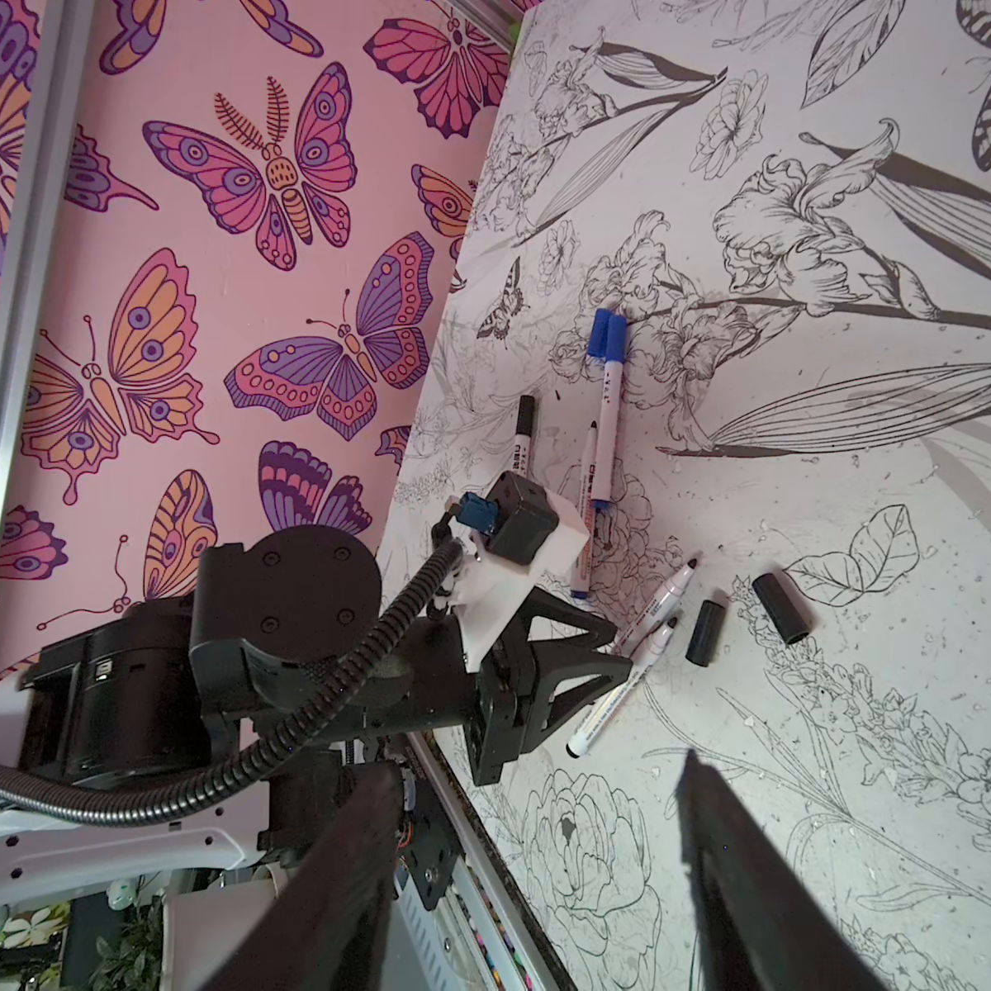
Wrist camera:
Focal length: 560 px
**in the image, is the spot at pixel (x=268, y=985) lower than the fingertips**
yes

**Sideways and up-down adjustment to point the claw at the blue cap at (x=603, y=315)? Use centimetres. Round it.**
right: 6, then up: 0

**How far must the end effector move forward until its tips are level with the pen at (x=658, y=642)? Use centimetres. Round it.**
21

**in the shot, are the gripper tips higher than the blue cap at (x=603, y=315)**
no

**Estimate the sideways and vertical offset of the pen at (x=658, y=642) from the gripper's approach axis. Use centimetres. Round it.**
right: 8, then down: 16

